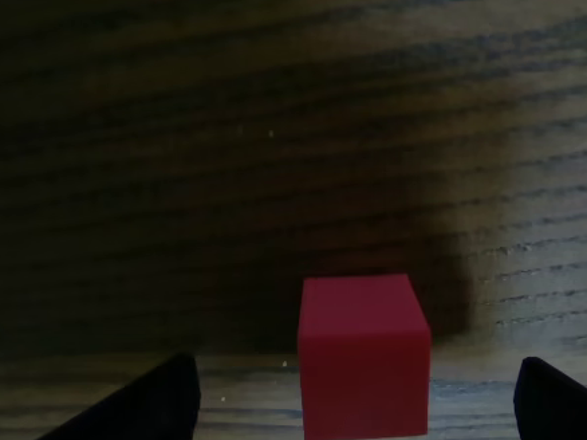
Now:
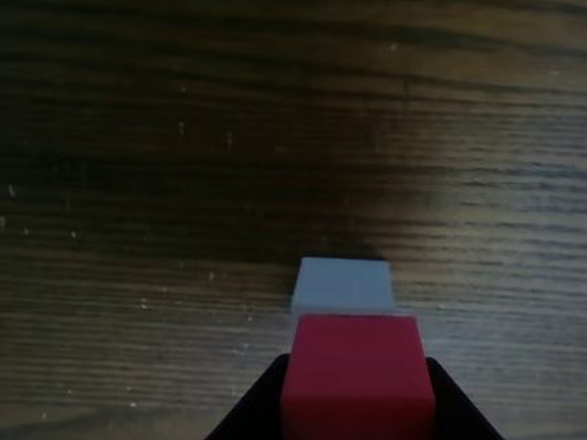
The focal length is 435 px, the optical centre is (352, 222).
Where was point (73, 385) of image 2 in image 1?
out of view
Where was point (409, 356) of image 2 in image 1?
on the gripper
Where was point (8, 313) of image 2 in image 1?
out of view
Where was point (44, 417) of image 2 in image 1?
out of view
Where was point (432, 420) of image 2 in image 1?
on the gripper
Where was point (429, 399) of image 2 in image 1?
on the gripper
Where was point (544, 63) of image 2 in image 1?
out of view
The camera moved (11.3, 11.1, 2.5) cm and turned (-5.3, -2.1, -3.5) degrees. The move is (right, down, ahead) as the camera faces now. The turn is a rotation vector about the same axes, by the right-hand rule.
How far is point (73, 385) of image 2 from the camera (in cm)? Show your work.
Match in image 1: out of view, so can't triangulate
Depth by eye ≈ 14.7 cm
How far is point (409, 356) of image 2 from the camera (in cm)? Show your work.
Match in image 1: it moves with the camera, so can't triangulate
Depth by eye ≈ 8.4 cm
